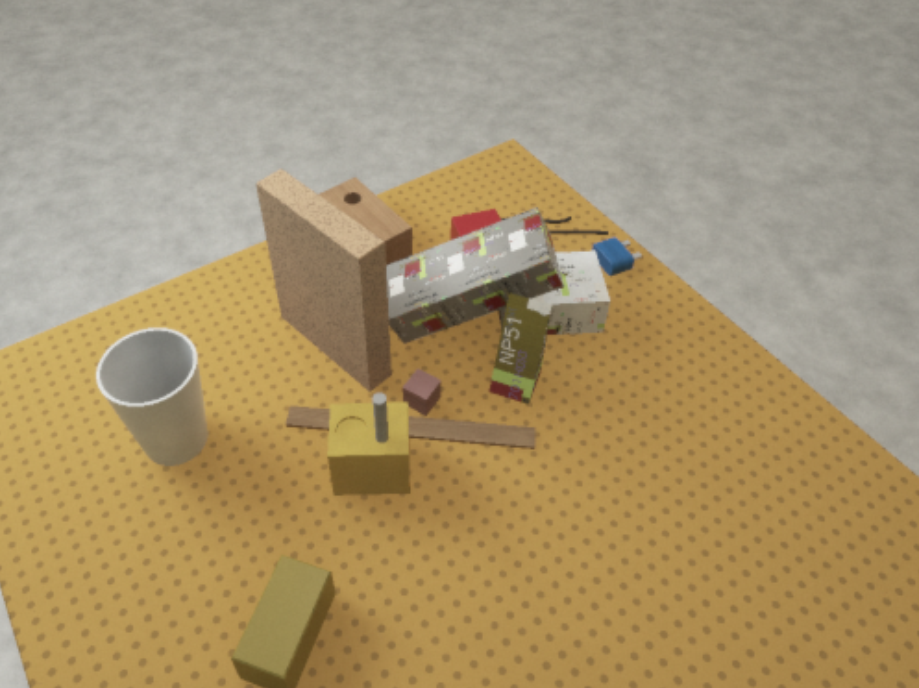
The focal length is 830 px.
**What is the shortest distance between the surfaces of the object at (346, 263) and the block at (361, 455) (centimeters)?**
5.8 cm

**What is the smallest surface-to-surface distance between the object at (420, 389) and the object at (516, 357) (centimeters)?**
4.8 cm

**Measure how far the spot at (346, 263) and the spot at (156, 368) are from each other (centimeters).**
21.0 cm

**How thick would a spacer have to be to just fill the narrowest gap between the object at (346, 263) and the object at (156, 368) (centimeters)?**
12.4 cm

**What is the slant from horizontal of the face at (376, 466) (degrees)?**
90 degrees

